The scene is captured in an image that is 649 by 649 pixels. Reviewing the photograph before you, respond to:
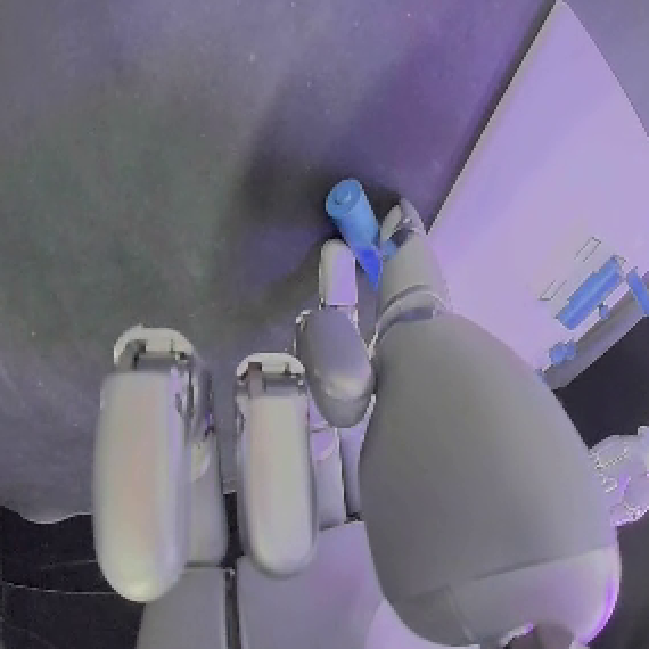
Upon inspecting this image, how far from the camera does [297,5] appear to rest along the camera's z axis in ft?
0.226

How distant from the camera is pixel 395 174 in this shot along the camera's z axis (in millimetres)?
115

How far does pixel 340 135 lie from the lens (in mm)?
100

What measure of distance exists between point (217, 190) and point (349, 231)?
5.0cm

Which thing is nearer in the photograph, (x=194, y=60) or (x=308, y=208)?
(x=194, y=60)

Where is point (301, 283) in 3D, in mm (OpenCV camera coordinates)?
(-11, -15, 146)

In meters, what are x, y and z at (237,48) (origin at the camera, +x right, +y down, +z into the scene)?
(-0.028, -0.062, 0.074)

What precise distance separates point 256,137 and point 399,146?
52mm

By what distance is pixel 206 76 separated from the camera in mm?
78

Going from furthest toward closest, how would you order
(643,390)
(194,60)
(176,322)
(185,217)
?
(643,390), (176,322), (185,217), (194,60)

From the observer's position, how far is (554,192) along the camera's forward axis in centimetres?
12.8

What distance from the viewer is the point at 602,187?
0.128 m

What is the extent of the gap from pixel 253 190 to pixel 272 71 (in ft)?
0.116

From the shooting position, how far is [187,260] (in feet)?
0.400

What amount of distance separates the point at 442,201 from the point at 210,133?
0.322ft

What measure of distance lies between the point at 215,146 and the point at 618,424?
106.5cm

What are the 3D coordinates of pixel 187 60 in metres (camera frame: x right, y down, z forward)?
(-0.042, -0.059, 0.073)

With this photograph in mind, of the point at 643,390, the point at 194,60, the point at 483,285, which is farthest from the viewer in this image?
the point at 643,390

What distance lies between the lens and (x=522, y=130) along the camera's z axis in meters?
0.102

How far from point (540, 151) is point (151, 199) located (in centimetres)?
16.1

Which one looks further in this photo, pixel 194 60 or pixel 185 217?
pixel 185 217

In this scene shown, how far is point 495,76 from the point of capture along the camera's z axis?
8.9 cm

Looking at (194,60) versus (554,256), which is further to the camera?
(554,256)
